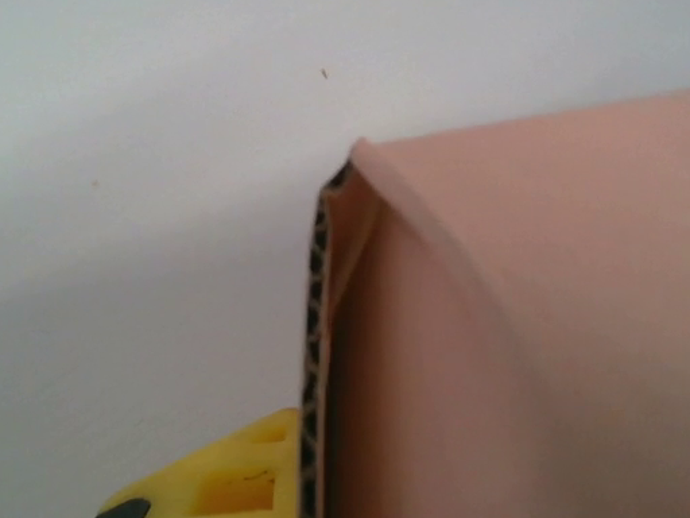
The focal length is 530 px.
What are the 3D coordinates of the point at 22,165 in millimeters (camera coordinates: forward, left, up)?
(162, 104, 30)

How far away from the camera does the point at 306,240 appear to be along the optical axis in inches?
6.49

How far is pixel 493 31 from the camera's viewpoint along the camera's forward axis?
237mm

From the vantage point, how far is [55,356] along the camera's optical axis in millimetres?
134

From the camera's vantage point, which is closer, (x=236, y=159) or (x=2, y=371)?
(x=2, y=371)

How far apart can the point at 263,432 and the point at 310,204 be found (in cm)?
10.1

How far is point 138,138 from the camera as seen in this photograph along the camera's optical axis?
175 millimetres

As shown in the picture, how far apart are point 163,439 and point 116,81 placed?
0.13 metres

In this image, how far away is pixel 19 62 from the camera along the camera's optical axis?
0.606ft

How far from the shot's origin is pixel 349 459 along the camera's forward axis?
0.242 feet

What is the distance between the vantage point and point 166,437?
5.08 inches

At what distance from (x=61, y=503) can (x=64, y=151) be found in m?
0.11

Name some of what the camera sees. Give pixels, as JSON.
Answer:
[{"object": "standing card wall", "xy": [558, 327]}]

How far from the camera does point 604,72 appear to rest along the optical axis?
23.3 centimetres

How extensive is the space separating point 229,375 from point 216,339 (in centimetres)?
1.1

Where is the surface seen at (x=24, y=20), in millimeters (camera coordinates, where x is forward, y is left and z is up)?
(197, 126, 94)

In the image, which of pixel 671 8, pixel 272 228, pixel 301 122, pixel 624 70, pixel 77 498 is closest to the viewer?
pixel 77 498

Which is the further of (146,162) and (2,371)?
(146,162)
